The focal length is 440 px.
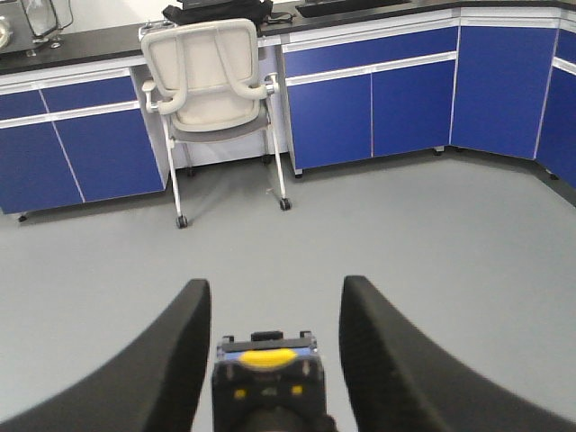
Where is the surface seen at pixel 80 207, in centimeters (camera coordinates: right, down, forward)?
(-102.9, 6.0, 233.7)

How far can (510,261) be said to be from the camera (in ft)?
5.200

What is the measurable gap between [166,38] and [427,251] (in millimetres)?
1261

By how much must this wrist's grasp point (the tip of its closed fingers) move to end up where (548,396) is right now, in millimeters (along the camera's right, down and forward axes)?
(695, 485, 1024)

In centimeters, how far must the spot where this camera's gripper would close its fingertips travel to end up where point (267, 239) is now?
176.3

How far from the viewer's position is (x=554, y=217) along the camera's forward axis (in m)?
1.760

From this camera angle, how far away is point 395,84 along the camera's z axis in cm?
207.1

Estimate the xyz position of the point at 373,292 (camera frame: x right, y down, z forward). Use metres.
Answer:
(0.023, 0.023, 0.106)

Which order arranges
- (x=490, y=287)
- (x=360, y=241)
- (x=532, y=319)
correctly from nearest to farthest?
(x=532, y=319) < (x=490, y=287) < (x=360, y=241)

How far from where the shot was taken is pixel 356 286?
111mm

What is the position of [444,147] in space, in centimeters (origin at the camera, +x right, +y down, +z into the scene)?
(86.4, -25.4, 231.7)

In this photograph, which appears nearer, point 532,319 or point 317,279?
point 532,319

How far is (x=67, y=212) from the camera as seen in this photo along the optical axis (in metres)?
2.304

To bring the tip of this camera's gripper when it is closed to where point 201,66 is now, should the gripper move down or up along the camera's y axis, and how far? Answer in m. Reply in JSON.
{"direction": "up", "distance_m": 0.536}

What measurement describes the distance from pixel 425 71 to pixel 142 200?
1.522 m

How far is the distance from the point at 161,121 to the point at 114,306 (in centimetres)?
94.0

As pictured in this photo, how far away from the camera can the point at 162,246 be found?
6.329ft

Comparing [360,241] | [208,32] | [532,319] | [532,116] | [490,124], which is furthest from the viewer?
[490,124]

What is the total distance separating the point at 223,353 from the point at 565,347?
146.4 centimetres

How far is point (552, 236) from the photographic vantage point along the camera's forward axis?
5.488 ft

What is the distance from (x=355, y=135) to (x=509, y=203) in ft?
2.433

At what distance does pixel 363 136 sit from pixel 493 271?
0.906 metres

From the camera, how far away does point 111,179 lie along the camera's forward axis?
216.6cm

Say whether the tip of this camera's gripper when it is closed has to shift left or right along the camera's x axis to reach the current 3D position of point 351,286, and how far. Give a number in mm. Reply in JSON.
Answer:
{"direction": "right", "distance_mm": 18}

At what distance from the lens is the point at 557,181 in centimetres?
196.4

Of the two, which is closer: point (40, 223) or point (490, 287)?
point (490, 287)

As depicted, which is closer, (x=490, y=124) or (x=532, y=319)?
(x=532, y=319)
